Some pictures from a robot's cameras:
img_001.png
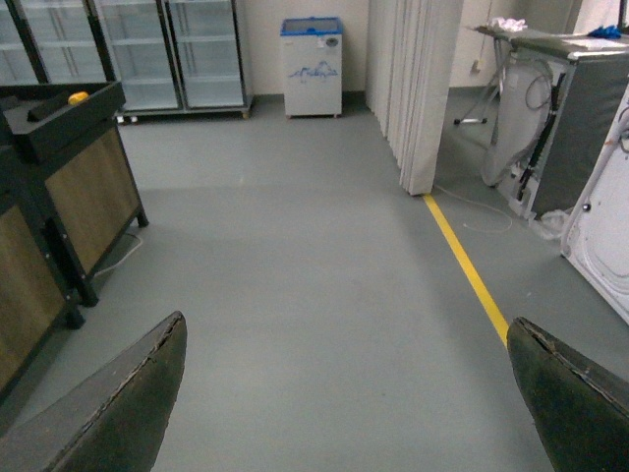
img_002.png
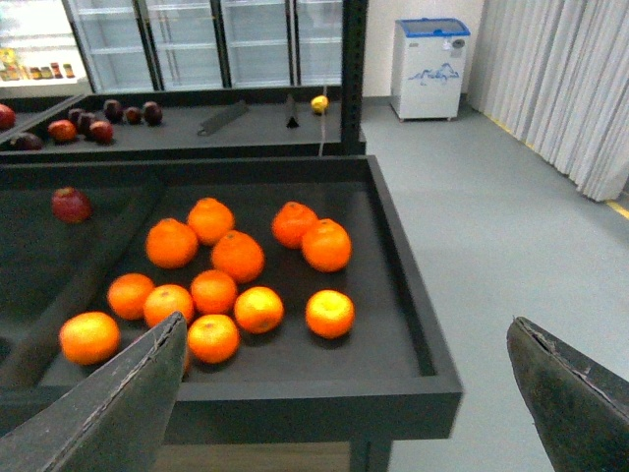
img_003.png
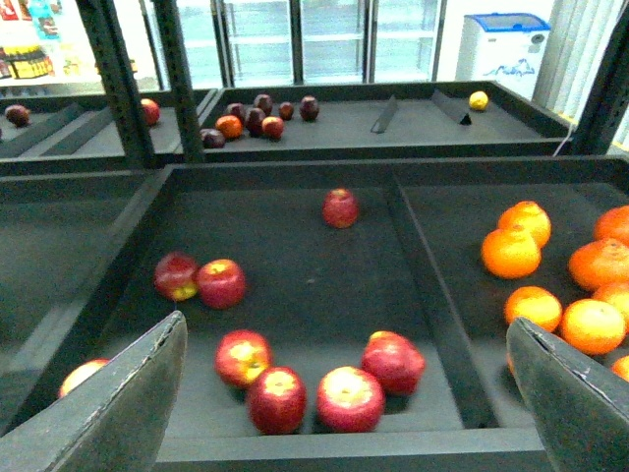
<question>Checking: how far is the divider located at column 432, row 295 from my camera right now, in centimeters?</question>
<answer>Around 63.0 cm.</answer>
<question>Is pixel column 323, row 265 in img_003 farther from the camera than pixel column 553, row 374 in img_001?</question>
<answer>Yes.</answer>
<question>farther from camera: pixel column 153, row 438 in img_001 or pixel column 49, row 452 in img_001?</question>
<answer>Pixel column 153, row 438 in img_001.</answer>
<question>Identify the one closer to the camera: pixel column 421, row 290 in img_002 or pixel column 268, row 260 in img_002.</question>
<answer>Pixel column 421, row 290 in img_002.</answer>
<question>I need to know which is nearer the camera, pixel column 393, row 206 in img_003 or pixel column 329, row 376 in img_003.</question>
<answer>Pixel column 329, row 376 in img_003.</answer>
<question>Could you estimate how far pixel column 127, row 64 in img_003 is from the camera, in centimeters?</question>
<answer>Around 90.3 cm.</answer>
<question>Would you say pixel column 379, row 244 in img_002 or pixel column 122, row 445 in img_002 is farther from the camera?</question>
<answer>Pixel column 379, row 244 in img_002.</answer>
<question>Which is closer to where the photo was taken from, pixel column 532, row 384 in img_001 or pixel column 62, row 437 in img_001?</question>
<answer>Pixel column 62, row 437 in img_001.</answer>
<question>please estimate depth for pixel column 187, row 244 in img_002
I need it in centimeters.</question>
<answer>Around 74.2 cm.</answer>
